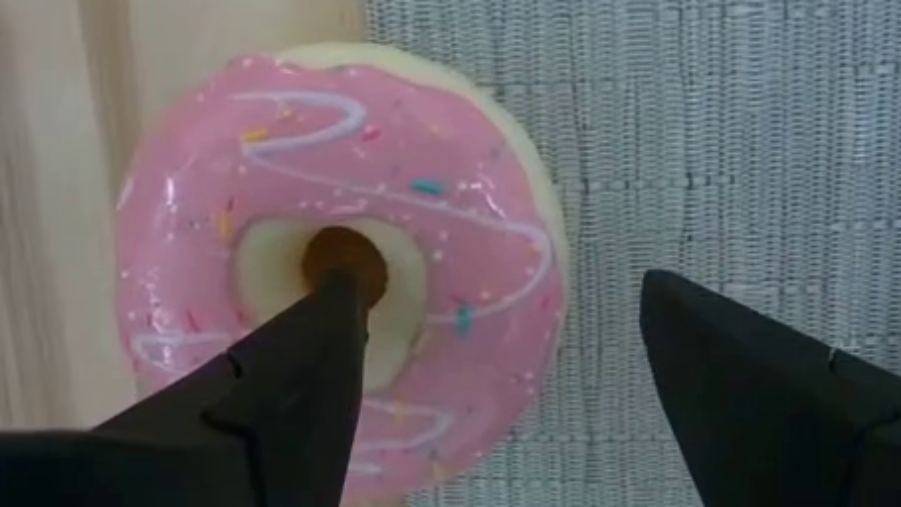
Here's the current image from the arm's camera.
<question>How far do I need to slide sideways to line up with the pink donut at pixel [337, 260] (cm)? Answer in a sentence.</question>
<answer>I need to move sideways to line up with the pink donut at pixel [337, 260], and the move is 2.9 cm left.</answer>
